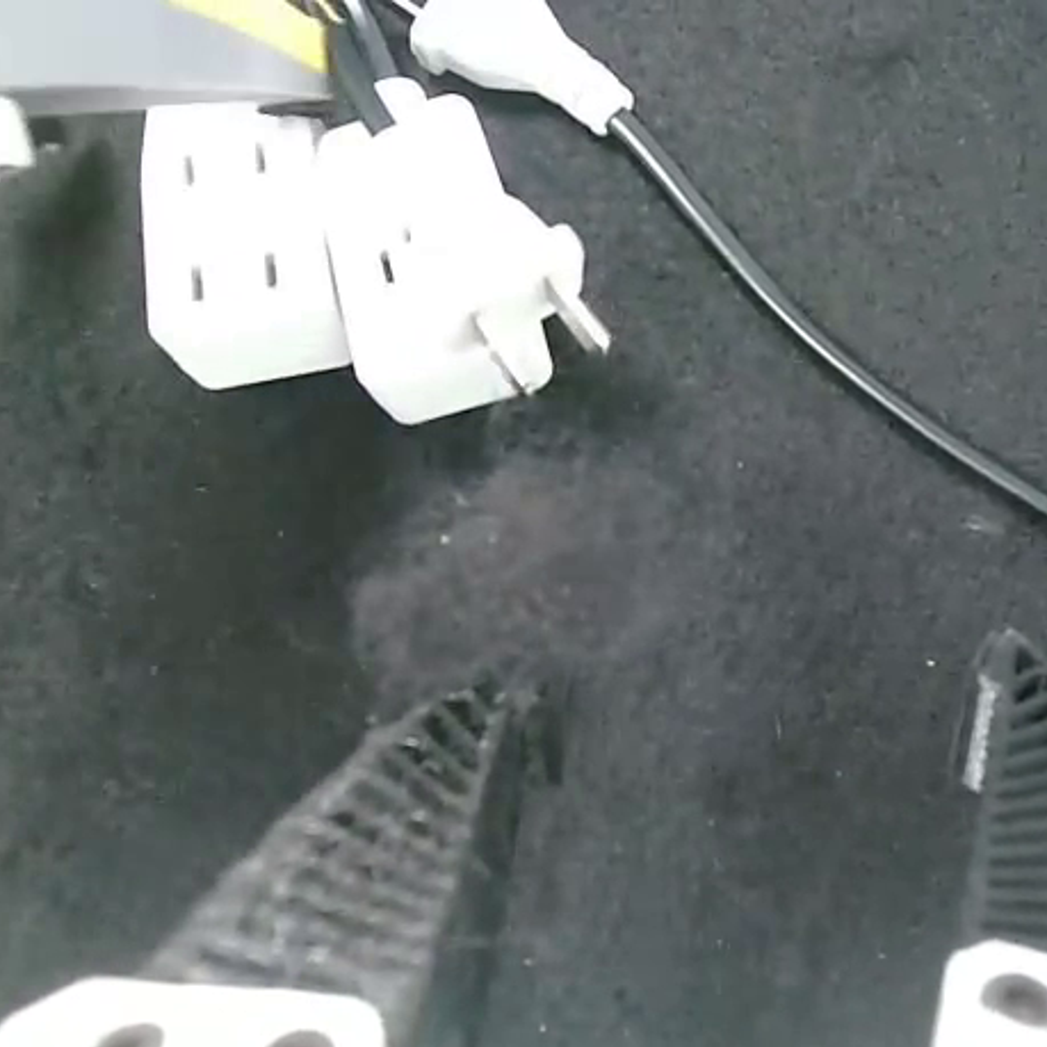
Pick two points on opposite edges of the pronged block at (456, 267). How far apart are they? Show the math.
Real size ~ 5.6 cm
Edges: (407, 87), (494, 403)
Apparent size = sqrt((494 - 407)**2 + (403 - 87)**2) = 328 px
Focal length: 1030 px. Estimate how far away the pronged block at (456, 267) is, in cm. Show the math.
Distance from the camera = focal length * real size / apparent size = 1030 * 5.6 / 328 = 17.6 cm
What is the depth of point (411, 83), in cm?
18.0
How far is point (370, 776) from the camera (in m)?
0.10
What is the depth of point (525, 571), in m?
0.17
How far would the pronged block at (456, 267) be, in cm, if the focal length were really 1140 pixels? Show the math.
Distance from the camera = focal length * real size / apparent size = 1140 * 5.6 / 328 = 19.5 cm
